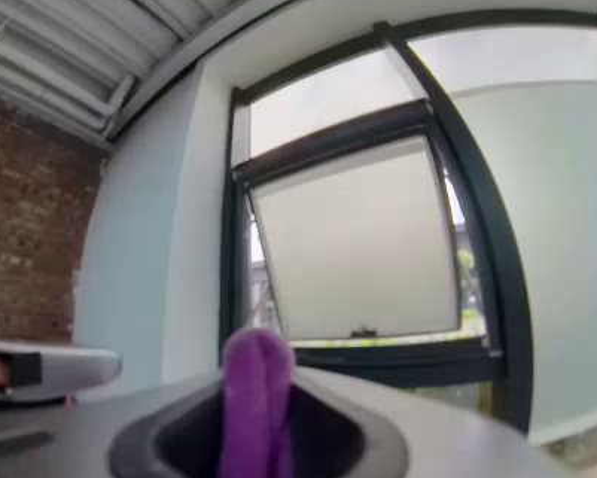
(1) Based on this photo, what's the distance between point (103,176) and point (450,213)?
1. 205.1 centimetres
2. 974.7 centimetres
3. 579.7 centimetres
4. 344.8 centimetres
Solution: 1. 205.1 centimetres
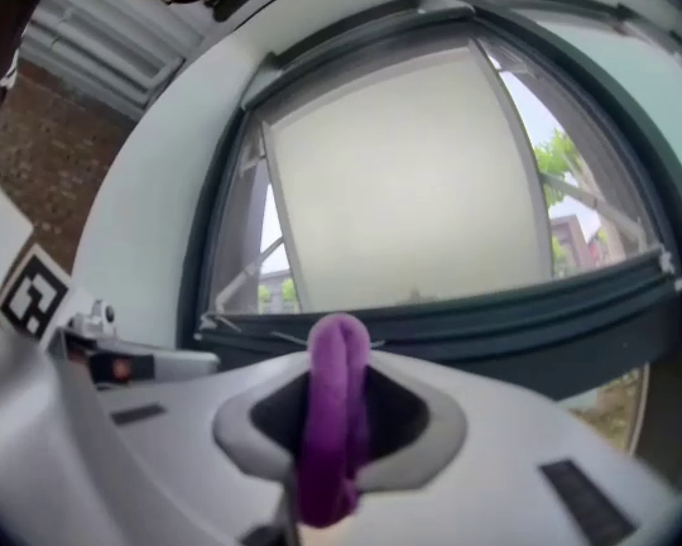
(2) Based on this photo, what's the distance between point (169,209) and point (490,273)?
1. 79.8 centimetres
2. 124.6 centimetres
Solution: 1. 79.8 centimetres
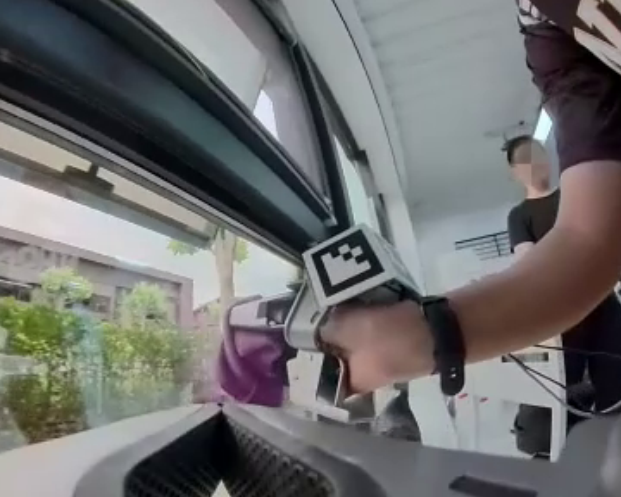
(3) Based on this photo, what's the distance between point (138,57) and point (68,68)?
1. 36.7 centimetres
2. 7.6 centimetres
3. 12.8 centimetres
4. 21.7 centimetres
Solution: 2. 7.6 centimetres
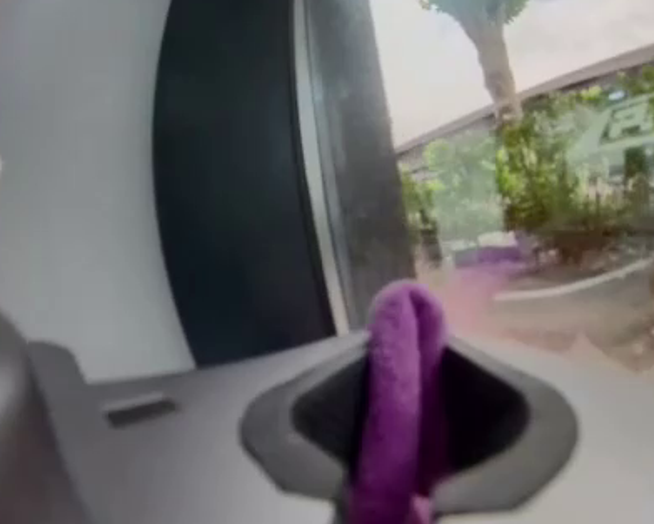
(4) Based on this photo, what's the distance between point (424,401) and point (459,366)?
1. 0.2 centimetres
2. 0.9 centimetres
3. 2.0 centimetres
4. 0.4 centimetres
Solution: 3. 2.0 centimetres
